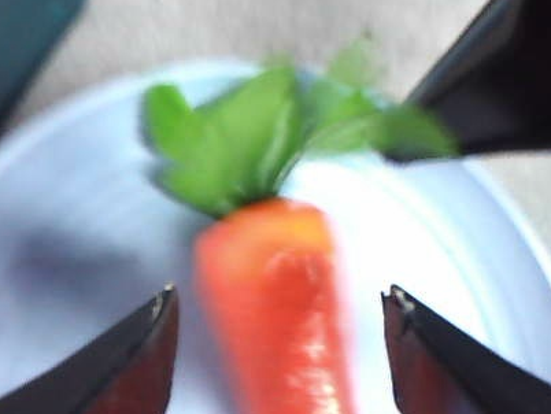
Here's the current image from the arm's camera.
can see the carrot	Yep
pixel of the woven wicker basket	No woven wicker basket in this image
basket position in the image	Not found
